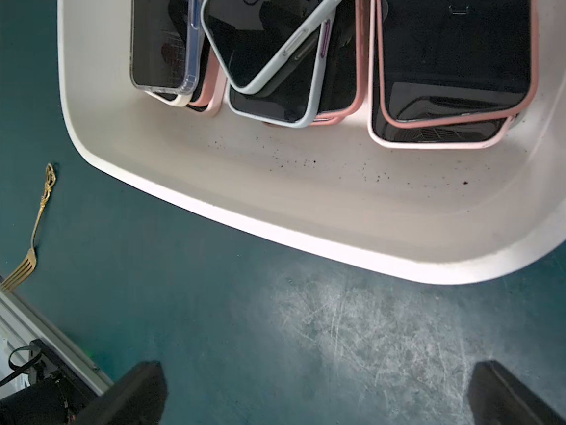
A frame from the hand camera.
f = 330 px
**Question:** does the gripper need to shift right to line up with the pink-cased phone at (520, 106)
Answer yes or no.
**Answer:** yes

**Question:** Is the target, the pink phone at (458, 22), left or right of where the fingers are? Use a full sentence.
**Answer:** Relative to the end effector, the pink phone at (458, 22) falls on the right.

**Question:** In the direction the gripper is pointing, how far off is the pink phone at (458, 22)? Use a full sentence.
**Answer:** Along the tool axis, the pink phone at (458, 22) sits beyond the tool tip by 12.4 centimetres.

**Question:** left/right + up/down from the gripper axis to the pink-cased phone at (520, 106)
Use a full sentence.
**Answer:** To center the pink-cased phone at (520, 106) on the tool axis, the gripper moves 9.9 centimetres right and 5.4 centimetres up.

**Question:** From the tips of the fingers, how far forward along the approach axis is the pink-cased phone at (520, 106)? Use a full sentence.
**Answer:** Projected onto the approach axis, the distance from the fingertips to the pink-cased phone at (520, 106) comes to 9.5 centimetres.

